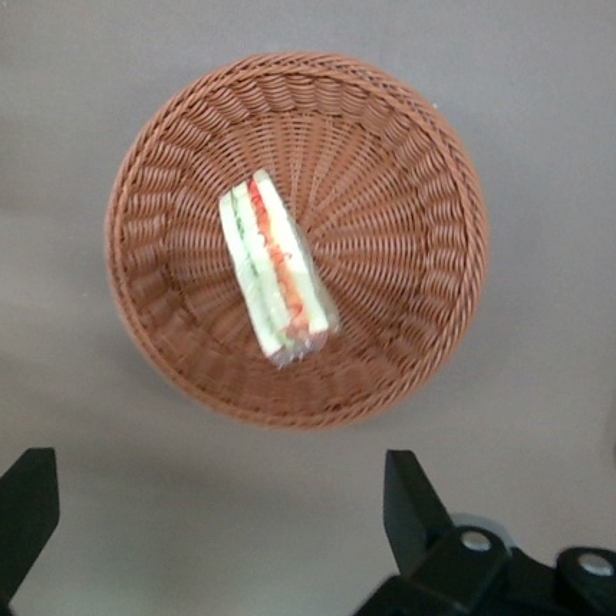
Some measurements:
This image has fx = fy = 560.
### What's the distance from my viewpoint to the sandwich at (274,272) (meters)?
0.389

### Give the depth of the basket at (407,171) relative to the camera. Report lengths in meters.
0.456

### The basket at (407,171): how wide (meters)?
0.293

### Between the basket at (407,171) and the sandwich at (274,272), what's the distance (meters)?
0.152

